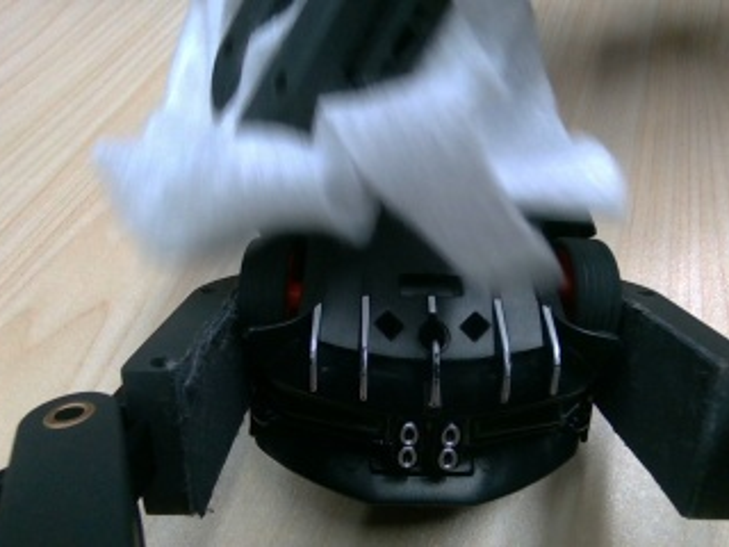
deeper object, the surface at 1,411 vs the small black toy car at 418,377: the surface at 1,411
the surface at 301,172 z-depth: 6.8 cm
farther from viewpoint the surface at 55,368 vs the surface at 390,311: the surface at 55,368
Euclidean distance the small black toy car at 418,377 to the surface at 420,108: 3.8 cm
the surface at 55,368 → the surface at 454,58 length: 12.8 cm
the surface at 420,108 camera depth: 6.2 cm
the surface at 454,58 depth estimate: 7.2 cm
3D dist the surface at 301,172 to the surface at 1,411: 11.6 cm
